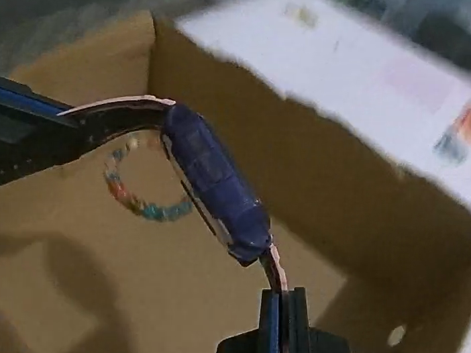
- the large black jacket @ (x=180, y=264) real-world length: no large black jacket in view
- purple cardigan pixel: no purple cardigan in view
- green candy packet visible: no
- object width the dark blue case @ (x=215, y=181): 0.6 inches
